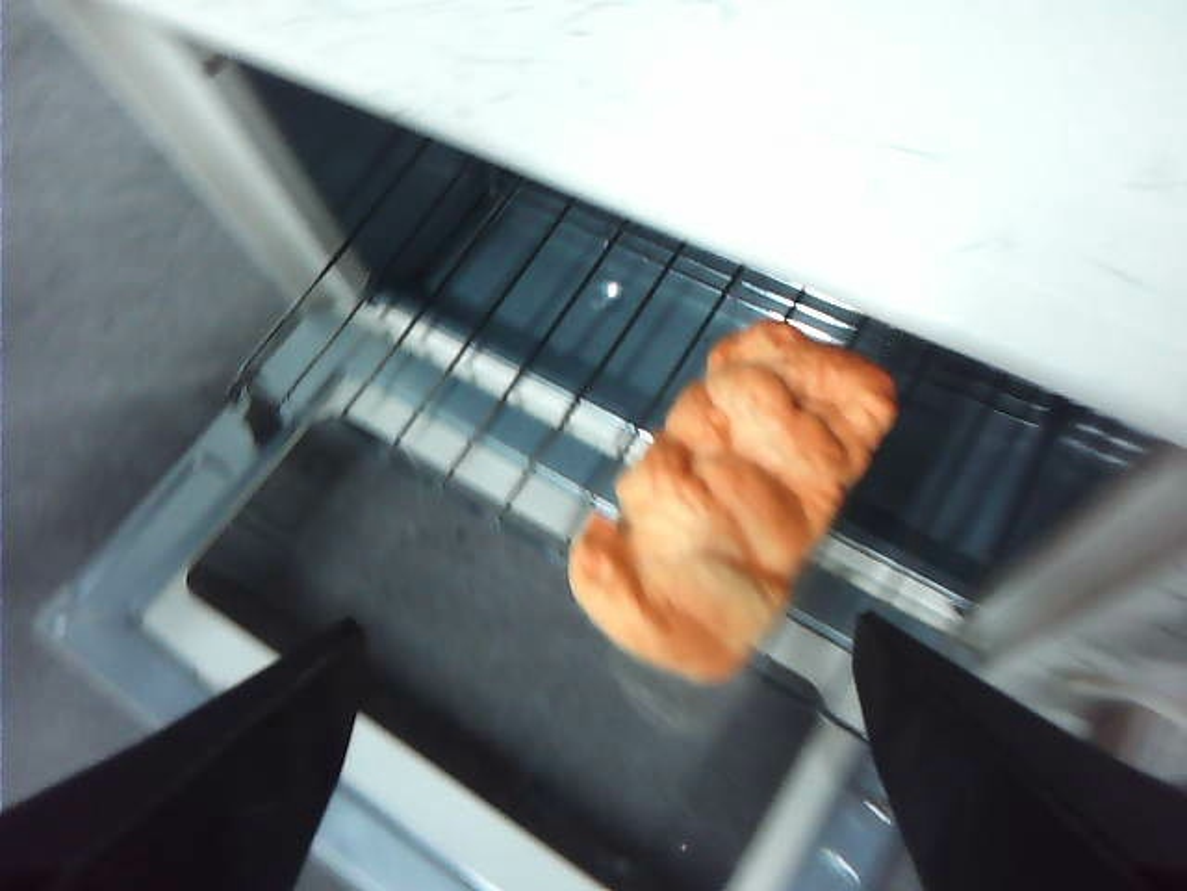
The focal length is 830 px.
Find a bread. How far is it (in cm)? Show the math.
Pixel: (733, 498)
Edges: (631, 654), (827, 345)
Apparent size = sqrt((827 - 631)^2 + (654 - 345)^2) = 366 px
Physical size ≈ 9.9 cm
Depth = focal length * physical size / apparent size = 830 * 9.9 / 366 = 22.5 cm
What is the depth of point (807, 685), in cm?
30.7
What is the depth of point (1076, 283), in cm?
12.8
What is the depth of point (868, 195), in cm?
13.5
